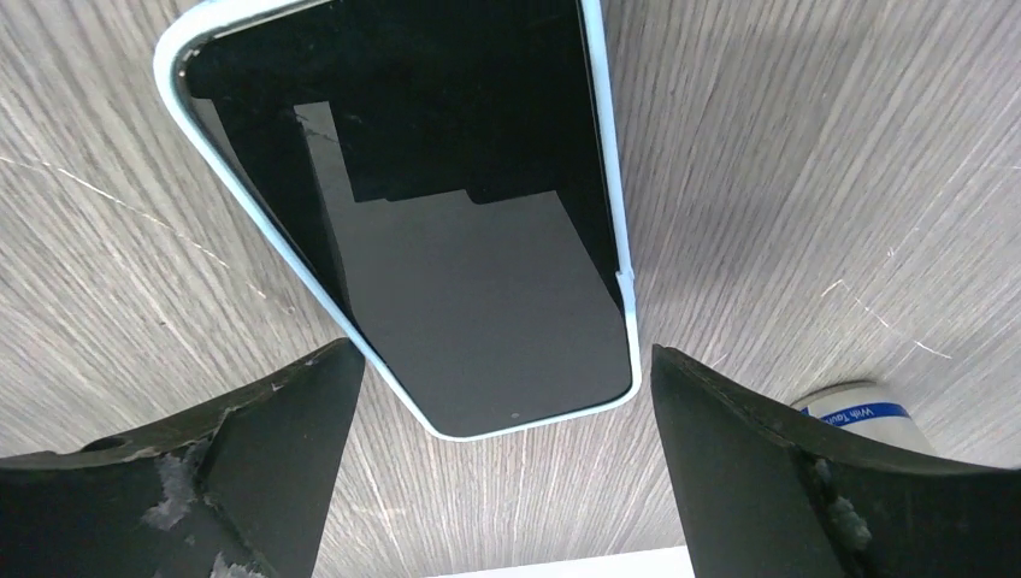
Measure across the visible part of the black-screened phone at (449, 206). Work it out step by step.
Physical size ≈ 8.1 cm
Edge pixels: (260, 229), (622, 185)
Size in pixels = √((622 - 260)² + (229 - 185)²) = 365 px
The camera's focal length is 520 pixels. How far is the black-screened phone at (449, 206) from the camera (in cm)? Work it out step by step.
Depth = focal length × physical size / size in pixels = 520 × 8.1 / 365 = 11.5 cm
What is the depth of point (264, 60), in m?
0.09
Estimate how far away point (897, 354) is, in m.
0.21
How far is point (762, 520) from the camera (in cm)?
8.1
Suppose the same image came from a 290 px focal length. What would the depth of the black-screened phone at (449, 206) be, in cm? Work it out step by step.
Depth = focal length × physical size / size in pixels = 290 × 8.1 / 365 = 6.4 cm
